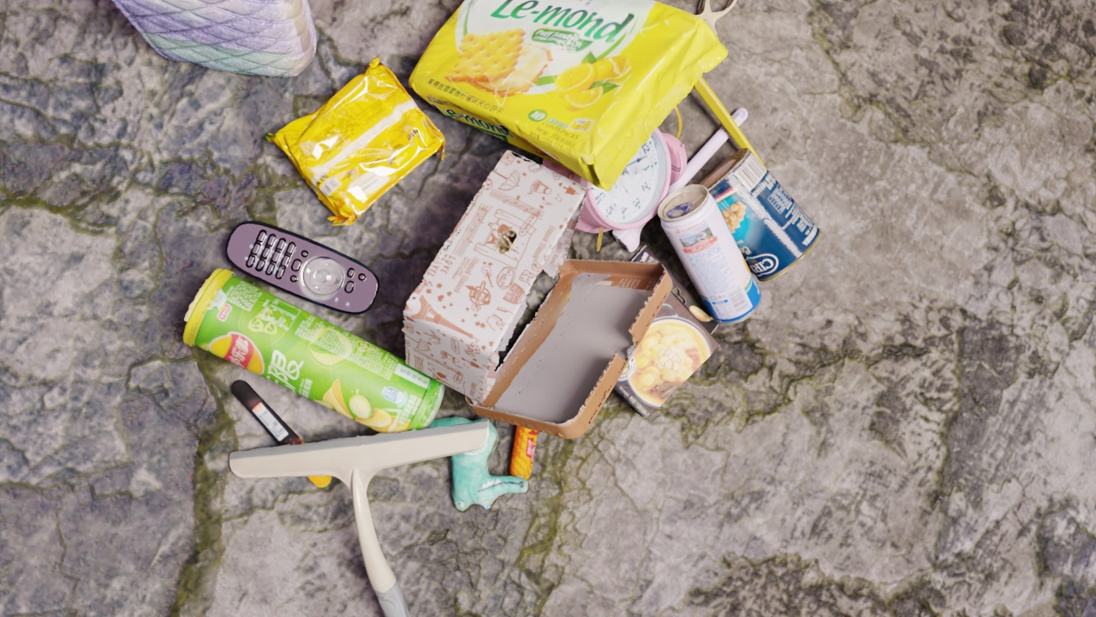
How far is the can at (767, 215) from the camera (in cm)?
76.0
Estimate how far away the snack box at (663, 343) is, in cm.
75.8
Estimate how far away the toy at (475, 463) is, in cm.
73.2
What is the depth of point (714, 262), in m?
0.711
